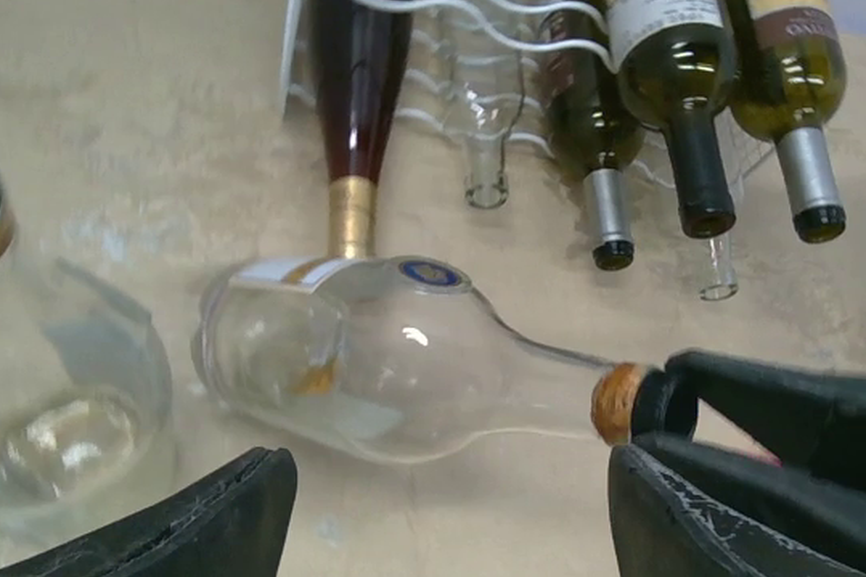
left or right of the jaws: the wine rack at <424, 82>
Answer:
Left
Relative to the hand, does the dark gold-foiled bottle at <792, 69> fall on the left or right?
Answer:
Right
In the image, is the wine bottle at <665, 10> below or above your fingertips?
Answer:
Above
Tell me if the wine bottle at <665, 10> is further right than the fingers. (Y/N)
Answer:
Y
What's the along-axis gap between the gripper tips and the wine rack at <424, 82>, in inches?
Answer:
16.6 in
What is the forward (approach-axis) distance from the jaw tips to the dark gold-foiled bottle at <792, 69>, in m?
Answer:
0.337 m
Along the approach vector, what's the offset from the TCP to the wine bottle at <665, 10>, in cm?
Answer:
33.7 cm
